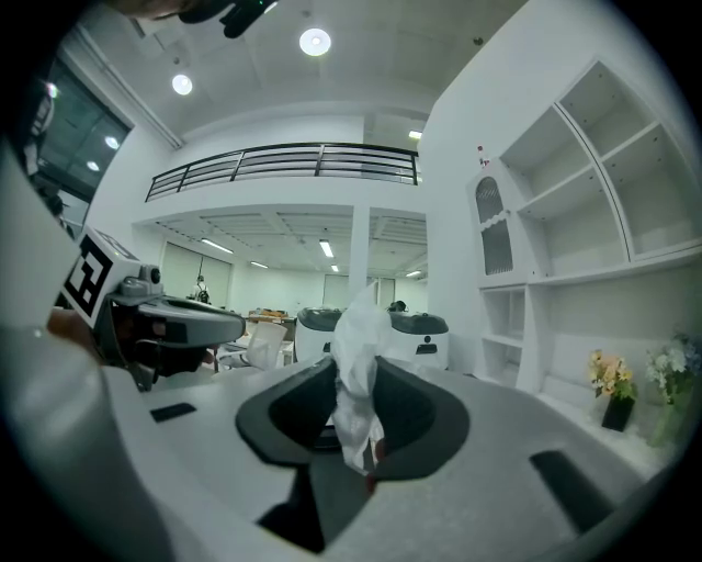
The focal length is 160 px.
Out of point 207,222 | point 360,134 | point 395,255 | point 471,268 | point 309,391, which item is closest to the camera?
point 309,391

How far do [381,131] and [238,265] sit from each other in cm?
725.4

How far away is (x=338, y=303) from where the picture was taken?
660.0 centimetres

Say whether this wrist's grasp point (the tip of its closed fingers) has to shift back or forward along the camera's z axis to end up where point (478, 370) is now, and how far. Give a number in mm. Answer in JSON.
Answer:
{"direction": "forward", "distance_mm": 609}

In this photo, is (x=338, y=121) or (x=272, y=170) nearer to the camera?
(x=272, y=170)

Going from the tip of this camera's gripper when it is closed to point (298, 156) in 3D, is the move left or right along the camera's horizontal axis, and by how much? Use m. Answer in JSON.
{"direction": "left", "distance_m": 0.922}

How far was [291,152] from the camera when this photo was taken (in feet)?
7.944

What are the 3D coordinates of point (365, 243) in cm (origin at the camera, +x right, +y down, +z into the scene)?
(16.4, -39.4, 203.1)

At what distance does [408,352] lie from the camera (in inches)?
42.40

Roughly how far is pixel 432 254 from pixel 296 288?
577.8 cm

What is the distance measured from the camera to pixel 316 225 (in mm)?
3334

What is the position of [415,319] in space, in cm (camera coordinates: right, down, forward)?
(46.2, 33.6, 115.1)

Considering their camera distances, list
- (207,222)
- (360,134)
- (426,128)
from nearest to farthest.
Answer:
(426,128) → (360,134) → (207,222)

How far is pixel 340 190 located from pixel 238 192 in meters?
1.597

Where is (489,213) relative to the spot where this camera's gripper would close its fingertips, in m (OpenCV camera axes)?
(0.730, -0.376, 0.586)

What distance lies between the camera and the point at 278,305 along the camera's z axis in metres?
6.472

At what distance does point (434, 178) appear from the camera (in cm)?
181.0

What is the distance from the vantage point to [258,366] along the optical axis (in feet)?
3.957

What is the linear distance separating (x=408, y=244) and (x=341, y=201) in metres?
2.479

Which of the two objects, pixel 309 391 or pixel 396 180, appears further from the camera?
pixel 396 180

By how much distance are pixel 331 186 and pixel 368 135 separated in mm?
2577

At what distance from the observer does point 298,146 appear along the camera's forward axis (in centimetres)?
243.5

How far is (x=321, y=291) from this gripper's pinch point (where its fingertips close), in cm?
667.3

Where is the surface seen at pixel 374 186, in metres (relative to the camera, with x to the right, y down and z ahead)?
(0.304, -1.231, 2.118)

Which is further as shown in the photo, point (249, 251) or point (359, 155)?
point (249, 251)

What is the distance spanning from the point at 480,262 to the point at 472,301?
50.8 centimetres

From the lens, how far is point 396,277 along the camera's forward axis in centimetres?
691.2
